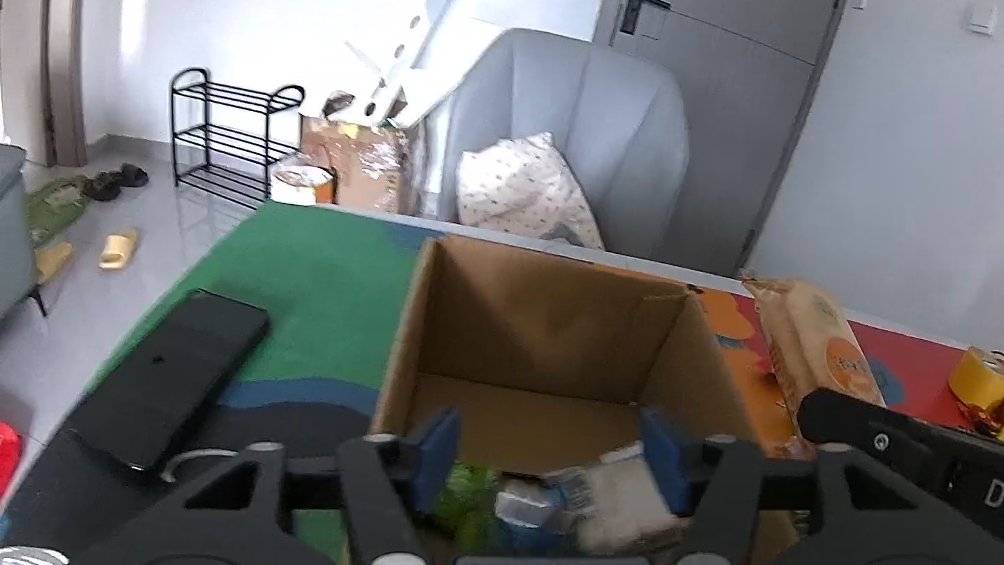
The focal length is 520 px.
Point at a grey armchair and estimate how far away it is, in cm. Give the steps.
Position in the image: (610, 108)
Edge pixels: (446, 117), (686, 162)
Size in pixels = √((686 - 446)² + (162 - 117)²) = 244 px
Actual size ≈ 46.9 cm
Distance from the camera = focal length × actual size / size in pixels = 520 × 46.9 / 244 = 100.0 cm
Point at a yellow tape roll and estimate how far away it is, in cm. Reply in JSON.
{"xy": [979, 380], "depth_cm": 44.6}
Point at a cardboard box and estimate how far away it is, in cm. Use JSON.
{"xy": [548, 352], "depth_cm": 31.8}
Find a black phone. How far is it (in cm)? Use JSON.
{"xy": [144, 405], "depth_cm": 23.1}
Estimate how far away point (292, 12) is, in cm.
164.7
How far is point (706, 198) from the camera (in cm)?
202.6
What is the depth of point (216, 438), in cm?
24.6
